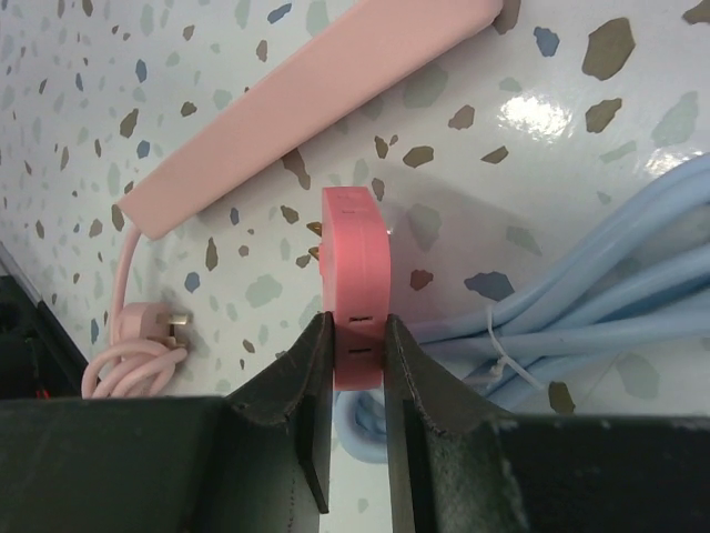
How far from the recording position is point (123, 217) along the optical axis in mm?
312

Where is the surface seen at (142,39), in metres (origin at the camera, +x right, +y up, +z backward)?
(-0.146, 0.154, -0.285)

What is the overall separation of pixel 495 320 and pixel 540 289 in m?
0.02

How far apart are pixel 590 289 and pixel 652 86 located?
0.07 m

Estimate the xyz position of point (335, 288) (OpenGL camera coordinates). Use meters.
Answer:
(-0.008, -0.004, -0.127)

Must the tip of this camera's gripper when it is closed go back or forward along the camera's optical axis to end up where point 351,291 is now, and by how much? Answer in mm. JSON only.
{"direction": "back", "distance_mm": 22}

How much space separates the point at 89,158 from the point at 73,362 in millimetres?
170

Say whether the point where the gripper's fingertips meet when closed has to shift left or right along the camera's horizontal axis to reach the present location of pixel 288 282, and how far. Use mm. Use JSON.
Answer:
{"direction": "left", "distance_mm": 37}

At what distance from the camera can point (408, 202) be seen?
18.6cm

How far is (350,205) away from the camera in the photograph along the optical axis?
139 mm

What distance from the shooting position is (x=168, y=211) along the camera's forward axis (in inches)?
8.50

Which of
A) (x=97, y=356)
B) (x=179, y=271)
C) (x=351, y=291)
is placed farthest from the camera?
(x=179, y=271)

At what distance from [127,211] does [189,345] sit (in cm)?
9.5

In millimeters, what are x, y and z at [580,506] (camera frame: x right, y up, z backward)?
(15, -16, -29)

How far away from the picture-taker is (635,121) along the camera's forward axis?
139 mm

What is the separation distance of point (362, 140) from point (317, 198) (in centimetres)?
3.6

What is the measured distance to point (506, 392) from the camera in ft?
0.48

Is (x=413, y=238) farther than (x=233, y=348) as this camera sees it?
No

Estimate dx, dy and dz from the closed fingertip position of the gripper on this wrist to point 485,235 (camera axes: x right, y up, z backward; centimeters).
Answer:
(4.8, 3.2, -1.9)

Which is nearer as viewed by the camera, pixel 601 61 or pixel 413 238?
pixel 601 61

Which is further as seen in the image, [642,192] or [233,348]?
[233,348]

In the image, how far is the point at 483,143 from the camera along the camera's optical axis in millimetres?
167

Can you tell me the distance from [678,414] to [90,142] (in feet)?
1.29

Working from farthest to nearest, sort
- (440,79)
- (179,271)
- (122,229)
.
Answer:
(122,229), (179,271), (440,79)

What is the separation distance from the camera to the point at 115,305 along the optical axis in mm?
276

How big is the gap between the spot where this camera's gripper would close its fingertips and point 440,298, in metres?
0.05

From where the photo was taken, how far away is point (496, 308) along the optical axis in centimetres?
15.0
